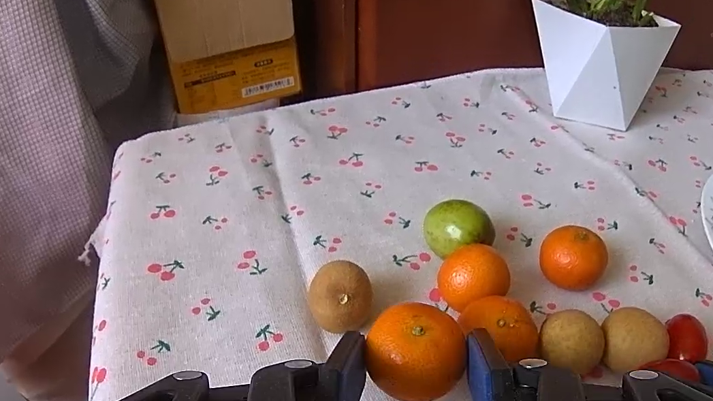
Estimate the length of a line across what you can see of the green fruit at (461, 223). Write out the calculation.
Real size ≈ 3.0 cm
Opposite edges: (424, 235), (488, 216)
Apparent size = √((488 - 424)² + (235 - 216)²) = 67 px
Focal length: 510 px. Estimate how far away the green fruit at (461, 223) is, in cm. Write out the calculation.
Depth = focal length · real size / apparent size = 510 · 3.0 / 67 = 22.8 cm
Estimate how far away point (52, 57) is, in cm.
29.4
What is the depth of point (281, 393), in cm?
9.0
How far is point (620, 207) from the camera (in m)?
0.279
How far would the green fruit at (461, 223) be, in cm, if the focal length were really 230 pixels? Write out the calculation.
Depth = focal length · real size / apparent size = 230 · 3.0 / 67 = 10.3 cm
